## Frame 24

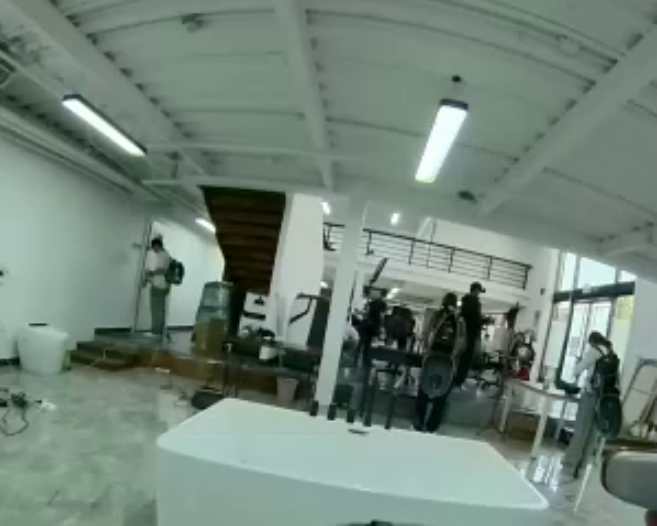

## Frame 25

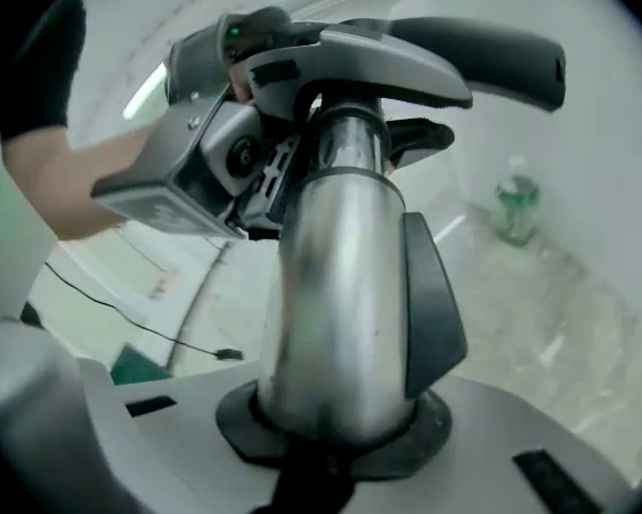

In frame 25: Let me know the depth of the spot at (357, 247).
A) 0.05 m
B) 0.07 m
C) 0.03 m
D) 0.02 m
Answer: B)
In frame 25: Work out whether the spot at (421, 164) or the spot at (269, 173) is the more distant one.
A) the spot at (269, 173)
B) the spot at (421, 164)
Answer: B)
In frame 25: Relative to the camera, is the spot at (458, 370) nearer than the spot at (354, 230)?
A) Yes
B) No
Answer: B)
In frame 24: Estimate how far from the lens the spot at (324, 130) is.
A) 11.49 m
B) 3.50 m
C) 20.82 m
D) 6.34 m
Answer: B)
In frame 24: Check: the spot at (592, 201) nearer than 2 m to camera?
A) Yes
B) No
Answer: B)
